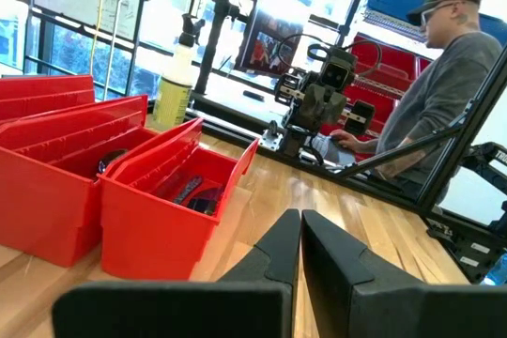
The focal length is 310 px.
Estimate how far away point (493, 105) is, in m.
0.665
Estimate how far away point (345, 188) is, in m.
0.750
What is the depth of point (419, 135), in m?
0.835
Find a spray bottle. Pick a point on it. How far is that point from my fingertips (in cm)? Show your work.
Where the fingertips would meet: at (293, 225), depth ≈ 11.0 cm
Spray bottle: at (173, 88), depth ≈ 64.7 cm
Forward = object depth - fingertip depth = 64.7 - 11.0 = 53.7 cm
Right of the fingertips ≈ -20.5 cm
Down from the fingertips ≈ -19.7 cm
Total distance = √(forward² + right² + down²) = √(53.7² + (-20.5)² + (-19.7)²) = 60.8 cm
